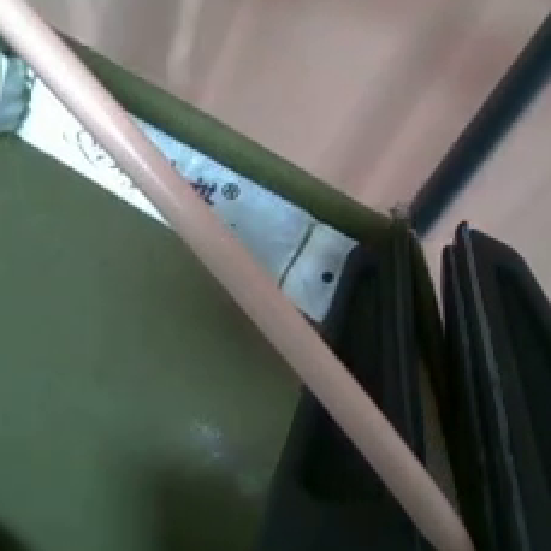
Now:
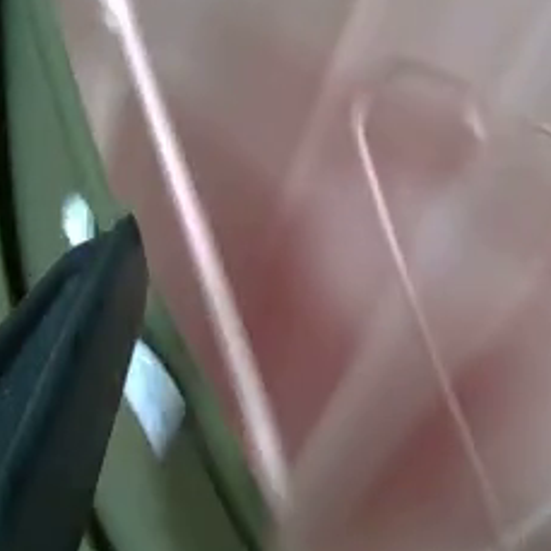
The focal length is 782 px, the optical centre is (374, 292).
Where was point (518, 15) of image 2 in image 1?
out of view
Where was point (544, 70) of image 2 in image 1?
out of view
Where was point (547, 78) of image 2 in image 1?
out of view
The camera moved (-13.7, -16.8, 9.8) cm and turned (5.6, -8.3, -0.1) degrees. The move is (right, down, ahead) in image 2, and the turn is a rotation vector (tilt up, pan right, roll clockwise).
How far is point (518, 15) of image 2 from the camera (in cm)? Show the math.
In image 1: out of view, so can't triangulate
Depth by eye ≈ 40.7 cm
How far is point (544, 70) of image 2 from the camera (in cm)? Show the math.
In image 1: out of view, so can't triangulate
Depth by eye ≈ 42.2 cm
